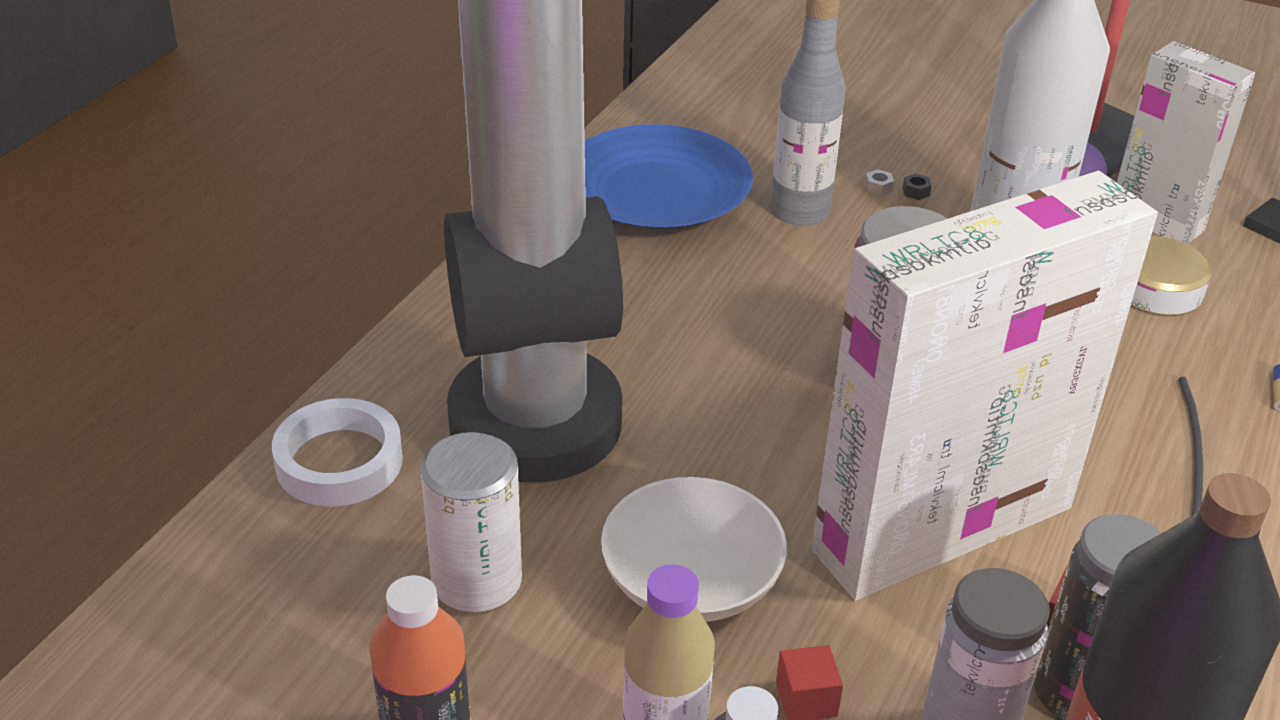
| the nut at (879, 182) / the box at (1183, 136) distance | 290 mm |
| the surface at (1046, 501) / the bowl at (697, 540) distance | 270 mm |
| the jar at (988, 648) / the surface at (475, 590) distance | 362 mm |
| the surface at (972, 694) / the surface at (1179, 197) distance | 700 mm |
